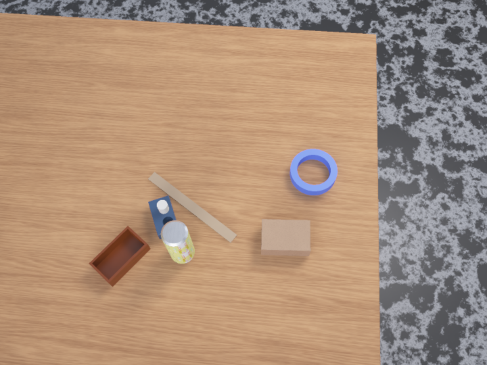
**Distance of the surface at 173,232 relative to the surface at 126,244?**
17.9 centimeters

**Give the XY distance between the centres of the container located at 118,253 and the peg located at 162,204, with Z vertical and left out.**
13.6 centimeters

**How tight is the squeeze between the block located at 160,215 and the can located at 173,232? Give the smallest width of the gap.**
1.8 centimeters

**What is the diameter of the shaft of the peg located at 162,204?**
2.2 centimeters

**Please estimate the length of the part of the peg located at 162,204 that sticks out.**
2.5 centimeters

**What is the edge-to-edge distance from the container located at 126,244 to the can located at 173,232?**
4.4 centimeters

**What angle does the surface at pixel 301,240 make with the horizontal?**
0°

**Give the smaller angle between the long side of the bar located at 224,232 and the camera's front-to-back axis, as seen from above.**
48°

